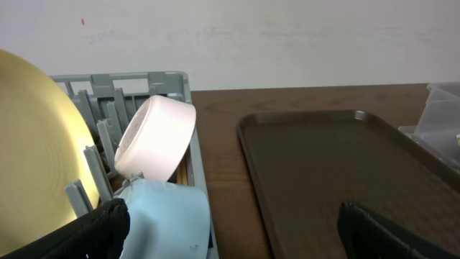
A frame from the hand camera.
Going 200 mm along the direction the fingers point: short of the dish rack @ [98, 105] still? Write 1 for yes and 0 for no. 1
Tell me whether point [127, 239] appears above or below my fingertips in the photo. below
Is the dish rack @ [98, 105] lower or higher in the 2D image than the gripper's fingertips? higher
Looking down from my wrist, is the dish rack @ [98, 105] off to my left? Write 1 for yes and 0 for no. 1
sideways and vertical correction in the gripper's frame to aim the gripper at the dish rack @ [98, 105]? 244 mm left; 75 mm down
